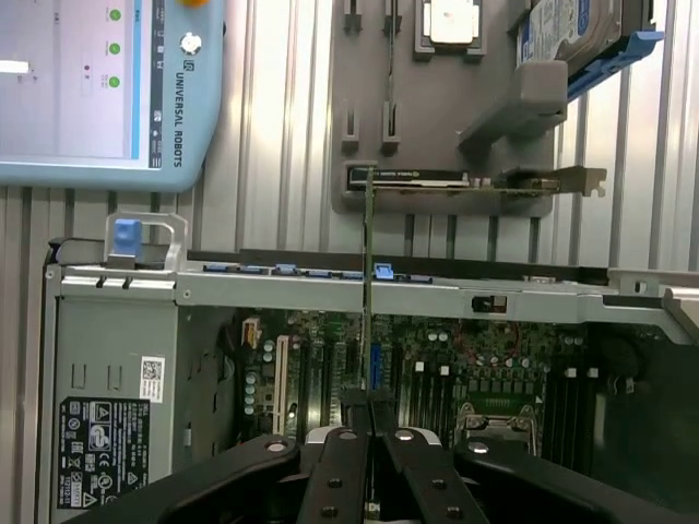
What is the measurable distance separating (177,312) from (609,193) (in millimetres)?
400

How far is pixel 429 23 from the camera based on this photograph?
382mm

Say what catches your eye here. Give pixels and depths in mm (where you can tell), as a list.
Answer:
- ram (369, 285)
- teach pendant (97, 86): 366 mm

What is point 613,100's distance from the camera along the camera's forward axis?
0.409 meters

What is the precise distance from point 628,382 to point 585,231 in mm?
142

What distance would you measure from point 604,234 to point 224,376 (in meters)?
0.372

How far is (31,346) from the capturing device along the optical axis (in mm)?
398

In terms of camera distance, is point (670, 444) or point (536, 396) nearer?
point (670, 444)

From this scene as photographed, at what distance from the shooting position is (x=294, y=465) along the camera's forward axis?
0.096 metres

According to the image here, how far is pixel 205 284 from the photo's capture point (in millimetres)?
234

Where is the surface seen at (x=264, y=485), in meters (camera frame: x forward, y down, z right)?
(0.092, 0.047, -0.018)

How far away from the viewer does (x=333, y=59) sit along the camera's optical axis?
0.396m

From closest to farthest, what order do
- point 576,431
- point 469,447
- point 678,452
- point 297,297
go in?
point 469,447, point 297,297, point 678,452, point 576,431

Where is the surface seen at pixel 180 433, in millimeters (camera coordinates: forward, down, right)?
(255, 100, -100)

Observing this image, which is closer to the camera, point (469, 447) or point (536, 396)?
point (469, 447)

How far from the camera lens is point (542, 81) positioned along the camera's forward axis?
261 millimetres

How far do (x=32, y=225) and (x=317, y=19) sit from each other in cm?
32.9

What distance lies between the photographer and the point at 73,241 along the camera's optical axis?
0.245m
